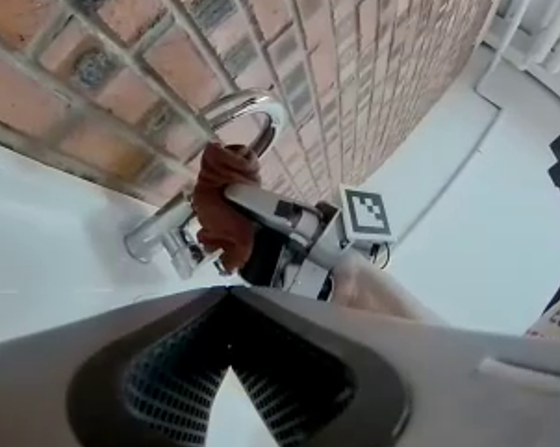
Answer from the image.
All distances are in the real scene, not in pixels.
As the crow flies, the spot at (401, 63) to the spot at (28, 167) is 836 millimeters.
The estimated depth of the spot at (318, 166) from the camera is 807 millimeters.
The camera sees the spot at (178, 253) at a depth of 330 millimeters.
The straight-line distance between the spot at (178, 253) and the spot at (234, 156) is 136 millimeters.
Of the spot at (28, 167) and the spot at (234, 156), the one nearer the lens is the spot at (28, 167).
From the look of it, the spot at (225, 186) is 303 millimeters from the camera.
